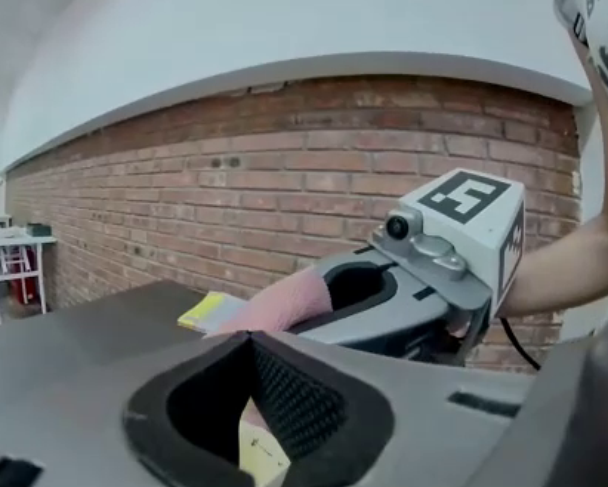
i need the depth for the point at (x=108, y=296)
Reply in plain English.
That's 51.9 centimeters.
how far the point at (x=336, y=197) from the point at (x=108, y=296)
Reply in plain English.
roughly 74.8 centimeters
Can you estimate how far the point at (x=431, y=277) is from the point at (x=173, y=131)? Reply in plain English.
The distance is about 89.4 centimeters.
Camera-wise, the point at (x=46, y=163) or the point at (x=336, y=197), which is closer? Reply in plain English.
The point at (x=336, y=197), by the look of it.
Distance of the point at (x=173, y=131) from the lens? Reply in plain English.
67.9 centimeters, roughly.
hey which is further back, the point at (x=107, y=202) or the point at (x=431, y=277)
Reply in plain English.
That's the point at (x=107, y=202).
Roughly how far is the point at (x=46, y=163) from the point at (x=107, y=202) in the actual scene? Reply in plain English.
roughly 118.7 centimeters
